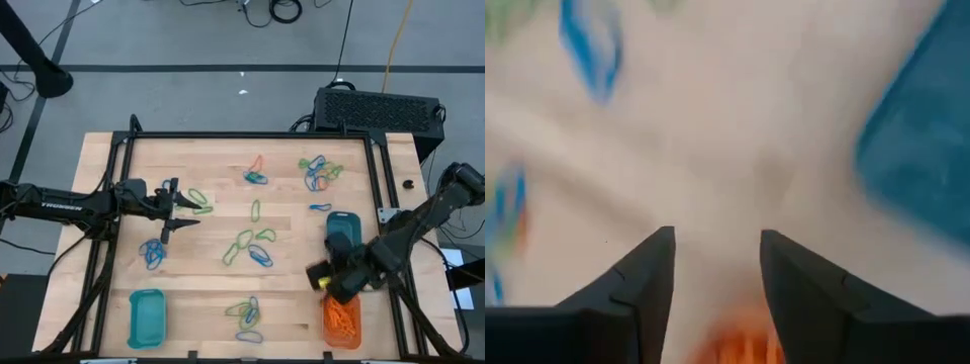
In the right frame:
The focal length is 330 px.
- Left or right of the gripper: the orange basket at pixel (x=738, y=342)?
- Going by the photo, right.
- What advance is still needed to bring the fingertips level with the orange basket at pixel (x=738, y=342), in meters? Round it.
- Roughly 0.08 m.
